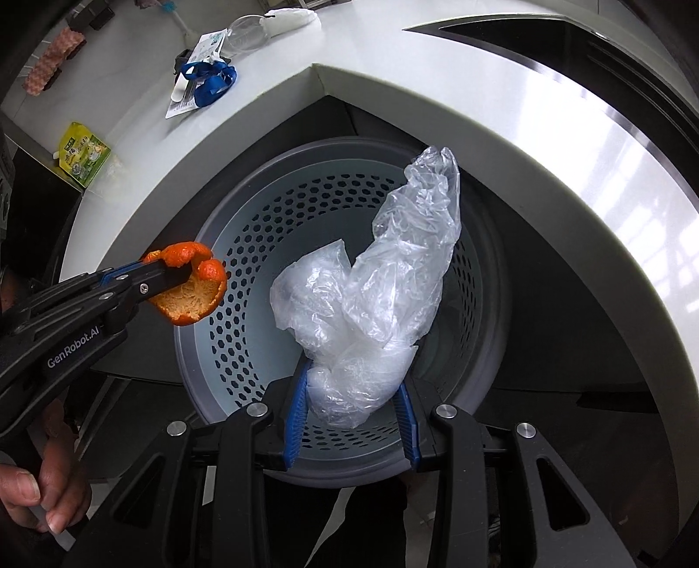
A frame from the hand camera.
<question>Tell me how far into the scene the surface at <274, 418> sits, measured from the camera. Measure in cm. Just the number.</question>
<answer>7.5</answer>
<question>What's farther from the viewpoint: the surface at <484, 211> or the surface at <233, 151>?</question>
<answer>surface at <233, 151></answer>
<question>is the surface at <149, 147> closer than 46 cm to the camera</question>
<answer>Yes</answer>
<question>depth from camera for the surface at <416, 166>
Measure in cm. Just the number.</question>
<answer>10.2</answer>
<question>the camera and the surface at <353, 455> less than 30 cm apart?</question>
<answer>Yes</answer>
<question>Range to the surface at <263, 457> (cm)? Just the number.</question>
<answer>6.1</answer>
